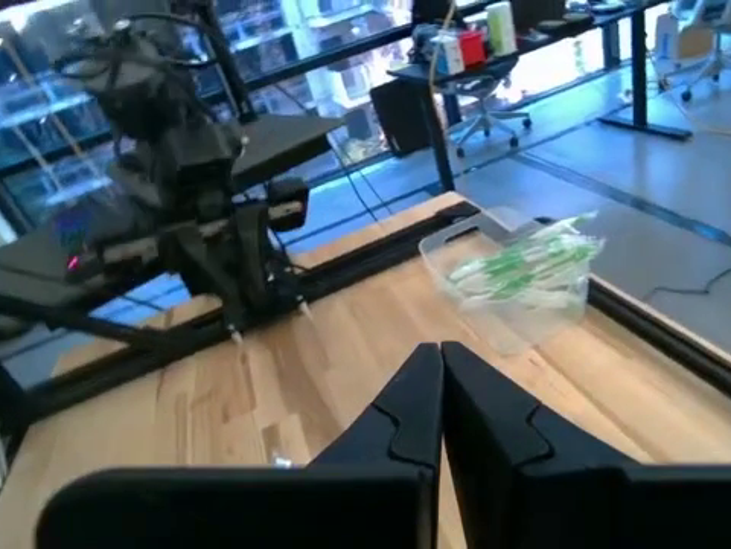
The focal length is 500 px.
Estimate how far from the lens the spot at pixel [405, 69] is. Answer in feet. Just the number.

9.0

What is the depth value of the spot at pixel [667, 163]? Answer in feet. Just the number.

8.6

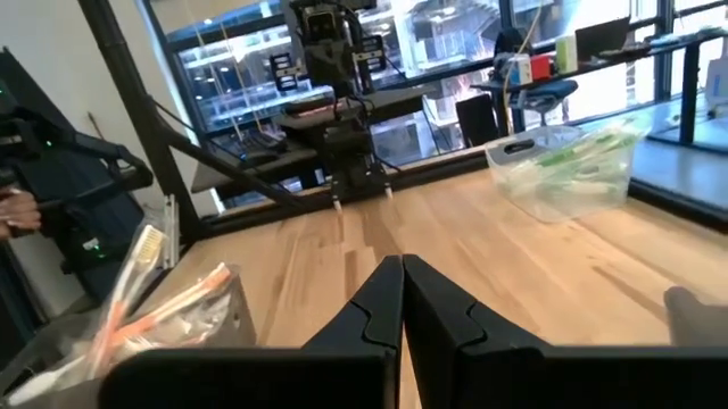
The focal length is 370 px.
Estimate how far from the lens the spot at pixel [116, 319] is. Answer in feet. Just the number.

1.0

What is the depth value of the spot at pixel [100, 74]? Answer in feet. Just the number.

10.5

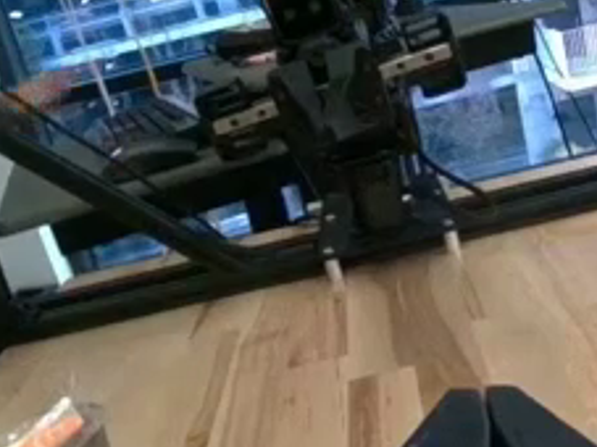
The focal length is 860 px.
Estimate how far from the lens the spot at pixel [269, 1] is. Answer in feet. Just the number.

1.9

What is the depth value of the spot at pixel [511, 19]? Answer in feet. Just the number.

3.8

